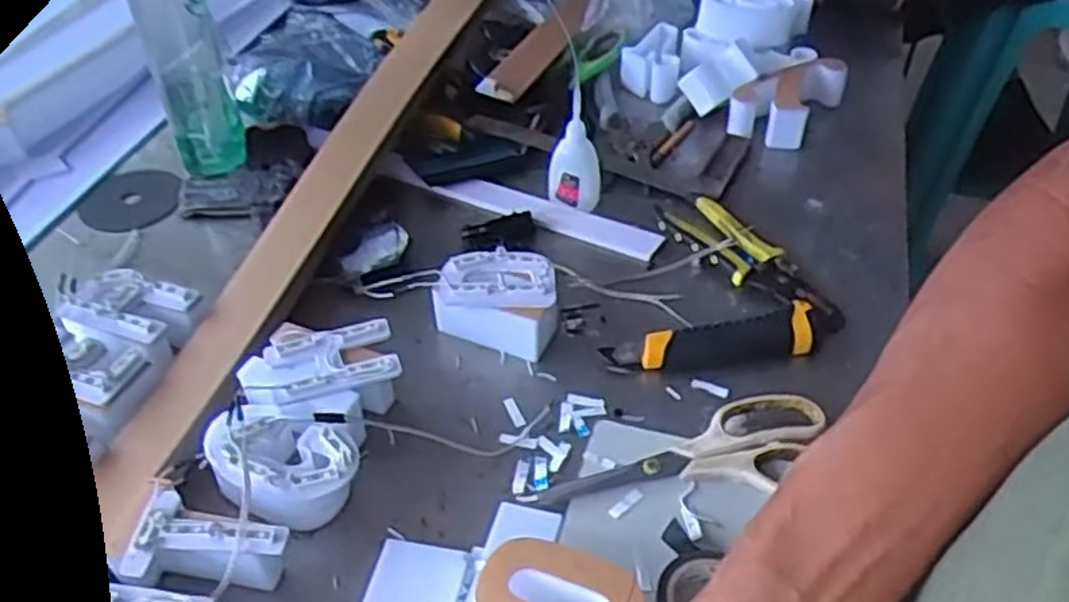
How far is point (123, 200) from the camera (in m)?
0.764
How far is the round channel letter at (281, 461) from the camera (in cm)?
52.4
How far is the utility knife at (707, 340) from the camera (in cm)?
62.3
